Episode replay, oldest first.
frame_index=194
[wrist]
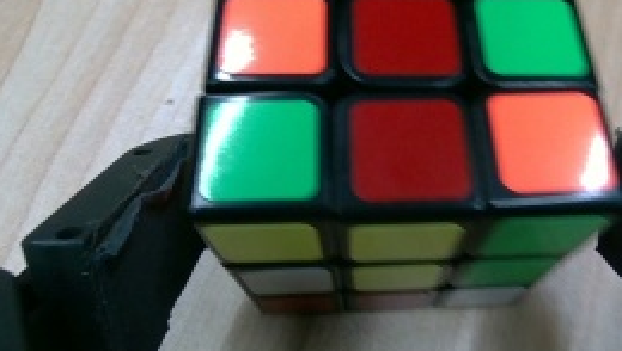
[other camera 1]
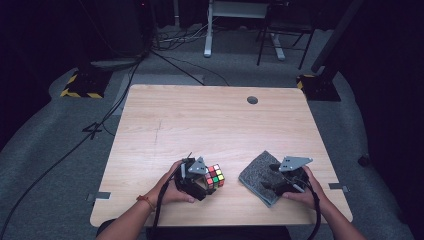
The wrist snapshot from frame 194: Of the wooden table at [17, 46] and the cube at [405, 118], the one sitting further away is the wooden table.
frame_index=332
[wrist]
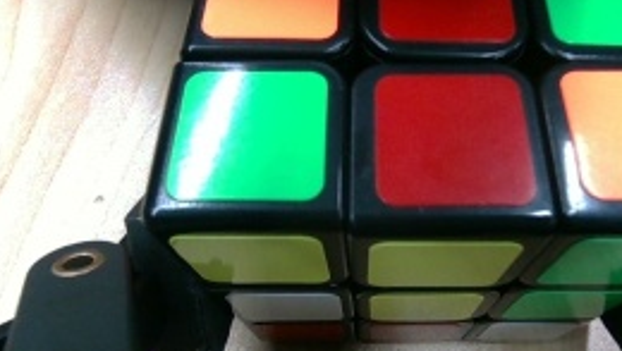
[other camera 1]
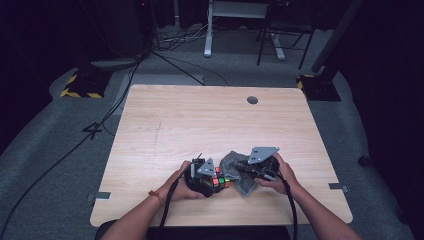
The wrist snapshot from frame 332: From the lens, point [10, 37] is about 13.9 cm away.
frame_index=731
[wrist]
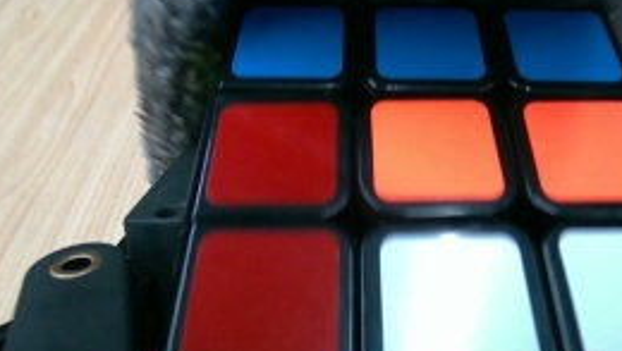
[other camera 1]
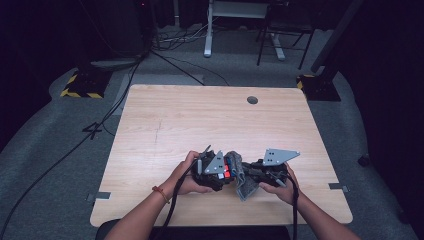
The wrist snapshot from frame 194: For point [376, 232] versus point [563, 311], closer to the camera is point [376, 232].
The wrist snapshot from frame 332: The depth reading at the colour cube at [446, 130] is 5.6 cm.
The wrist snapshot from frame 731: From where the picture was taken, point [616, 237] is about 6.2 cm away.
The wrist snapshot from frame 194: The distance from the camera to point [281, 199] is 6.3 cm.
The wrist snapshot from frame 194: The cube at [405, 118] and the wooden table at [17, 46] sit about 13.1 cm from each other.
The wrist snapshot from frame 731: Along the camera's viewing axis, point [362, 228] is 7.0 cm out.
